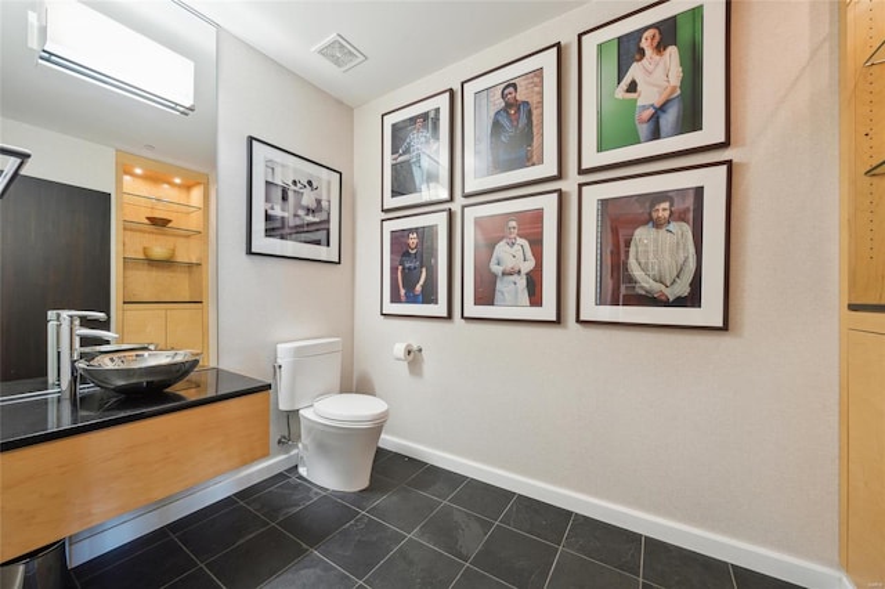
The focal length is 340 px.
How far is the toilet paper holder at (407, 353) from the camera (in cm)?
219.3
